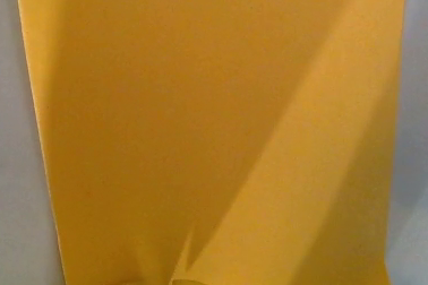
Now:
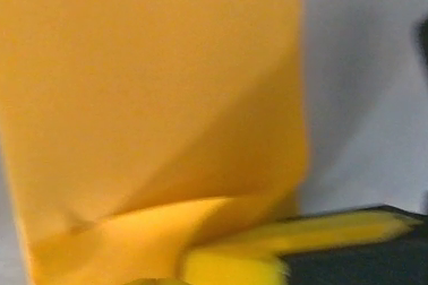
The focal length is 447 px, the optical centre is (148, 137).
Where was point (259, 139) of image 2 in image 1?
[365, 261]
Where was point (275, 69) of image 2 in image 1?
[383, 189]
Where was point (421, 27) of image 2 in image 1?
moved
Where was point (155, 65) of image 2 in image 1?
[270, 215]
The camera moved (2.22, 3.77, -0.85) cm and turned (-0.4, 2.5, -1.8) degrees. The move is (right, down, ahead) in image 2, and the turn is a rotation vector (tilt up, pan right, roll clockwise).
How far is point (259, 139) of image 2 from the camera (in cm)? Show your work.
Same point in image 1: (365, 261)
Lens distortion: small
Corrected for the turn = (365, 261) rotated by (0.4, -2.5, 1.8) degrees = (337, 262)
Disparity in y = 262 - 139 = 123 px
Pixels from centre = 262 - 137 = 125 px
Depth = (focal length · move down - pixels from centre · move ahead) / disparity = (447 · 3.77 - 125 · (-0.85)) / 123 = (1685.19 - (-106.25)) / 123 = 1791.44 / 123 = 14.6 cm
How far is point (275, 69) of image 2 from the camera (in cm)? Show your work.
Same point in image 1: (383, 189)
Lens distortion: small
Corrected for the turn = (383, 189) rotated by (0.4, -2.5, 1.8) degrees = (357, 192)
Disparity in y = 192 - 69 = 123 px
Pixels from centre = 192 - 137 = 55 px
Depth = (focal length · move down - pixels from centre · move ahead) / disparity = (447 · 3.77 - 55 · (-0.85)) / 123 = (1685.19 - (-46.75)) / 123 = 1731.94 / 123 = 14.1 cm
